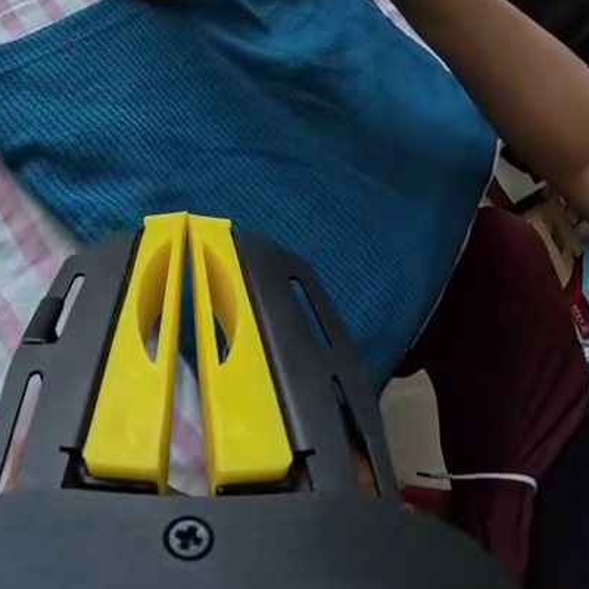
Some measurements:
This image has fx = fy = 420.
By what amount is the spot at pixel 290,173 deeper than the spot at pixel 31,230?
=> 0.142 metres
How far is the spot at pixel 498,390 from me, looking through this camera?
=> 0.717 metres
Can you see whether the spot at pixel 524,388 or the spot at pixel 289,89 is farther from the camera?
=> the spot at pixel 524,388
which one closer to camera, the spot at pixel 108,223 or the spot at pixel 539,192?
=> the spot at pixel 108,223
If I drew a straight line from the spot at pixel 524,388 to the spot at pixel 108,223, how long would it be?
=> 0.710 metres
